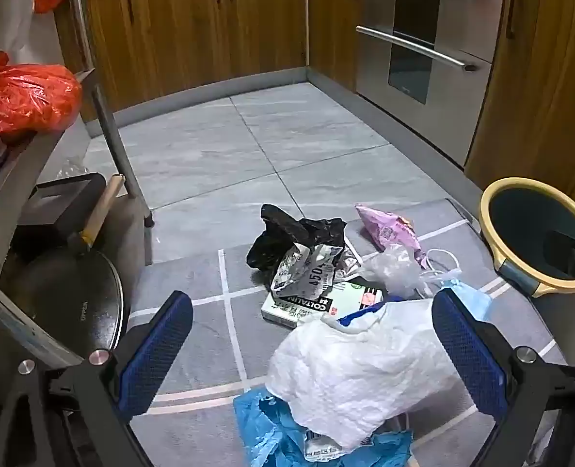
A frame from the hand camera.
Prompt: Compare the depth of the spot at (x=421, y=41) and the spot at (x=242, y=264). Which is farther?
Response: the spot at (x=421, y=41)

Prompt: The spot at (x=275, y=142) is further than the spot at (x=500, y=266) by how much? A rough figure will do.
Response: 73 cm

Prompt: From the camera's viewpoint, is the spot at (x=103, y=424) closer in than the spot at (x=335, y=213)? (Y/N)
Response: Y

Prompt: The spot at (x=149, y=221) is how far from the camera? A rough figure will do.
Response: 79 cm

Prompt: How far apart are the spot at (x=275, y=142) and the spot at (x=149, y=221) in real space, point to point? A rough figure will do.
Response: 54 cm

